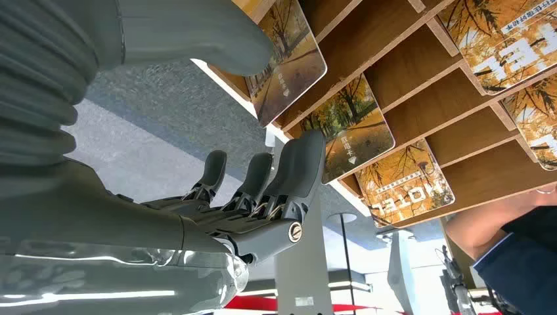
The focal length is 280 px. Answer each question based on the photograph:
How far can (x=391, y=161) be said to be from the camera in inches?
7.00

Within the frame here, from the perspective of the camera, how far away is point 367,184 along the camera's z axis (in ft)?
0.615

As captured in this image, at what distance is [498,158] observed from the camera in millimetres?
164

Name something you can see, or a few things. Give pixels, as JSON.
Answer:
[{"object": "rack", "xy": [420, 65]}]

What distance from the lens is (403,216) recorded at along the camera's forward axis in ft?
0.561
